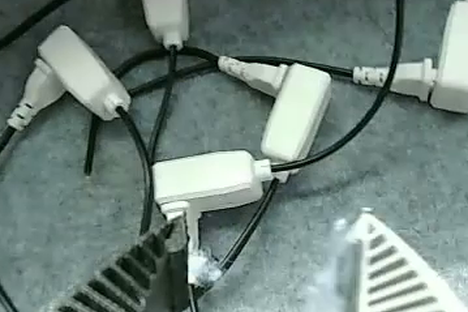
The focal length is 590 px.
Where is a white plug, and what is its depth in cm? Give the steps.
Pixel: (84, 75)
Edge pixels: (50, 36), (115, 112)
Span in the image = sqrt((115 - 50)^2 + (112 - 36)^2) = 100 px
Physical span ≈ 5.4 cm
Distance = focal length * physical span / span in the image = 590 * 5.4 / 100 = 31.9 cm
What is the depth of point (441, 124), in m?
0.303
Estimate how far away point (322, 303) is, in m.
0.283
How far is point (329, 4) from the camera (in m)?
0.327
